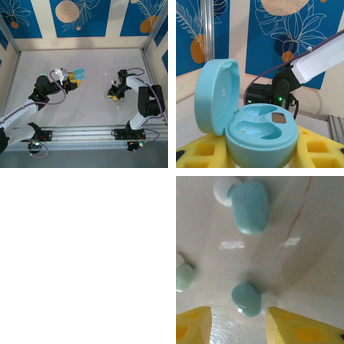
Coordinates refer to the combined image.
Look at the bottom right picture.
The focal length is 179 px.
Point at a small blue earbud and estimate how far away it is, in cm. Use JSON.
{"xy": [246, 299], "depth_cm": 10.3}
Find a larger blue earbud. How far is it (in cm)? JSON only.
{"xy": [249, 207], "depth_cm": 6.8}
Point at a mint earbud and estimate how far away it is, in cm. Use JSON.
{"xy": [182, 277], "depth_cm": 11.4}
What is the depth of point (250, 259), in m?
0.098
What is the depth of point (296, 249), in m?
0.083
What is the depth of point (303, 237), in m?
0.078
